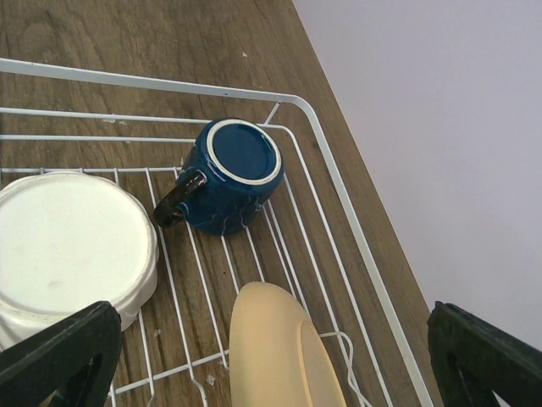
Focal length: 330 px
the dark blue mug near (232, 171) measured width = 0.081 m
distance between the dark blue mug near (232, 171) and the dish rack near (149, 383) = 0.186 m
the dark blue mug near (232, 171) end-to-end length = 0.113 m
